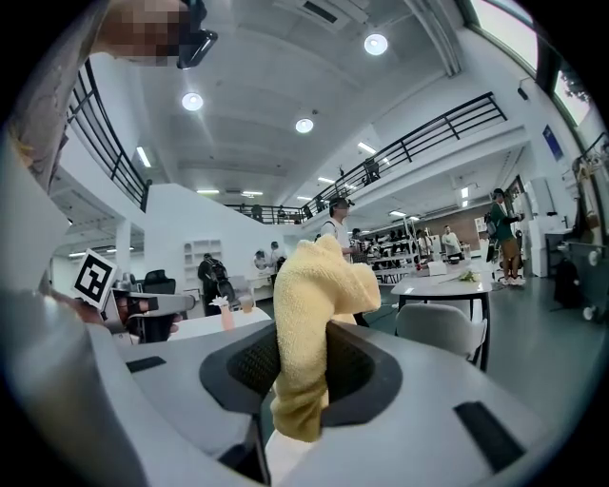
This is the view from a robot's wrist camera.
Input: How far away from the viewer does the point at 282,117 sit?
a. 2097 cm
b. 1187 cm
c. 380 cm
d. 672 cm
Output: c.
Input: Distance of the cloth at 320,284 from the lens?
a. 22 cm
b. 14 cm
c. 9 cm
Output: c.
Input: Pick the nearer of the point at 412,305 and the point at 204,137.
a. the point at 204,137
b. the point at 412,305
Output: b.
Input: So how far away from us is the point at 195,197 in this picture?
a. 93 cm
b. 168 cm
c. 305 cm
Output: c.
